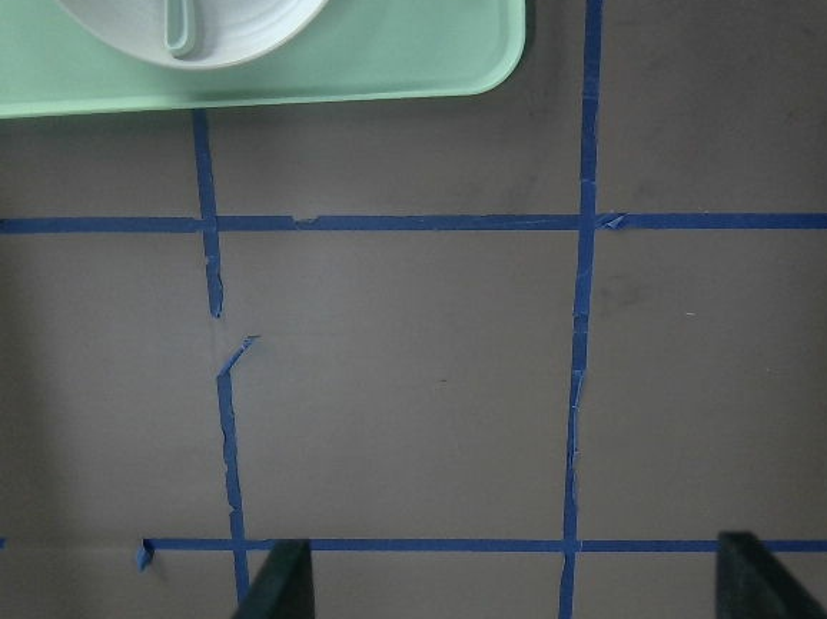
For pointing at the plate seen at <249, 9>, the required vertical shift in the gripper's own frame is up.
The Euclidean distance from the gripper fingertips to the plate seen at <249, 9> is 35.5 centimetres.
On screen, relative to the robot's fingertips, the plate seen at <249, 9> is higher.
